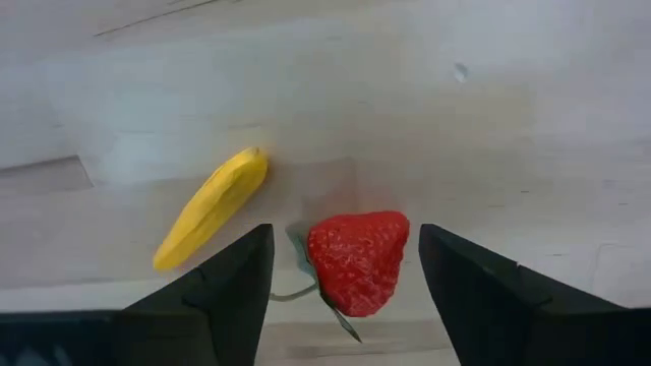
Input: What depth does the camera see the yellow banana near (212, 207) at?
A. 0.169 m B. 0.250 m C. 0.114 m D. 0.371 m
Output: C.
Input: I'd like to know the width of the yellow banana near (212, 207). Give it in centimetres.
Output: 1.4 cm
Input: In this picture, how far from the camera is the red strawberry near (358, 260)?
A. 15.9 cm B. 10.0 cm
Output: B.
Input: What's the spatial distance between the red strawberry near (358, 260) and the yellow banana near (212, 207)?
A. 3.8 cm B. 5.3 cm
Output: B.
